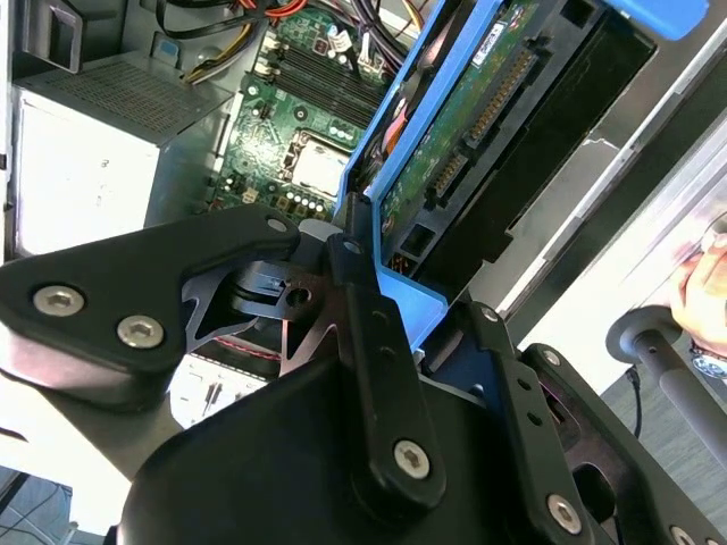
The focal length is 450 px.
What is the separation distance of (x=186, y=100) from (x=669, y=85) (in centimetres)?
30.8

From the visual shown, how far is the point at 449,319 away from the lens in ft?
0.44

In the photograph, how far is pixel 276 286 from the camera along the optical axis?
11.1 centimetres

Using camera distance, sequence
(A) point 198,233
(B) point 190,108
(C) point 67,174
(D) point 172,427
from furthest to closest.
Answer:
(B) point 190,108
(C) point 67,174
(A) point 198,233
(D) point 172,427

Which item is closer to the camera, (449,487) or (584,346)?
(449,487)

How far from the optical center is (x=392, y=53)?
29.7 centimetres

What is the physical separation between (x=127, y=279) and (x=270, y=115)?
339 mm

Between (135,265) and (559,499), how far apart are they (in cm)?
8.1

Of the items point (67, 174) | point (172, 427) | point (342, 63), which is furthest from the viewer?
point (342, 63)

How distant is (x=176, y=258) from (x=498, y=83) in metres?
0.09

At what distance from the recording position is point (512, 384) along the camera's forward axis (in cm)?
9.4

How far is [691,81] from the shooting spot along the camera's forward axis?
0.715 ft

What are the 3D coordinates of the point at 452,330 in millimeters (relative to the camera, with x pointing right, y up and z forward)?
(26, -17, 129)

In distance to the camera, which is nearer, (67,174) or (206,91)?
(67,174)

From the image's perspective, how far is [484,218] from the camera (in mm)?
130

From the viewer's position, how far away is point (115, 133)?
0.26 meters

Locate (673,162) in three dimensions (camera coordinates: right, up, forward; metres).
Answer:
(0.163, 0.056, 0.234)

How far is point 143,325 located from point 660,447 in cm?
237.2

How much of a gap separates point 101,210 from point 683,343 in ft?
1.94

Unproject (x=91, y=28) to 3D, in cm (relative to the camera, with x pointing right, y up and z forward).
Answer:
(-19.3, 17.2, 31.6)

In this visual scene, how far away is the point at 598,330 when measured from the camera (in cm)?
51.1

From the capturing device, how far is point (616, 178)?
0.801ft

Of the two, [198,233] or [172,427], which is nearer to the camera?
[172,427]
